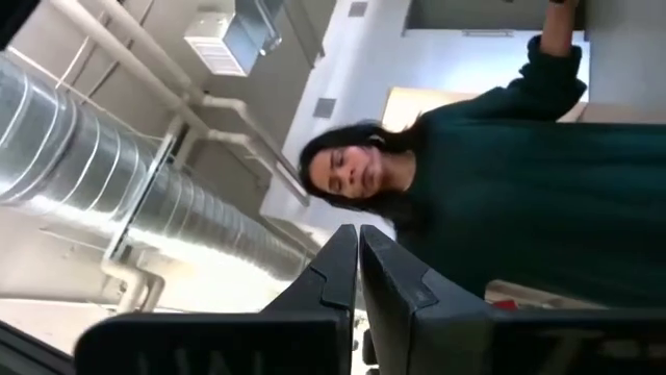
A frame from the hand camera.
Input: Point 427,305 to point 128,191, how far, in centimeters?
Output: 171.3
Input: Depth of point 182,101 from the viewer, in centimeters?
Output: 213.7
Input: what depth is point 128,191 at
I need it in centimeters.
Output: 150.3
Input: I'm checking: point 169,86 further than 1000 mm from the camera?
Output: Yes.
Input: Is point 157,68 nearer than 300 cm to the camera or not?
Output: Yes.
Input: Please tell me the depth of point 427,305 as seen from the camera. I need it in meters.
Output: 0.061
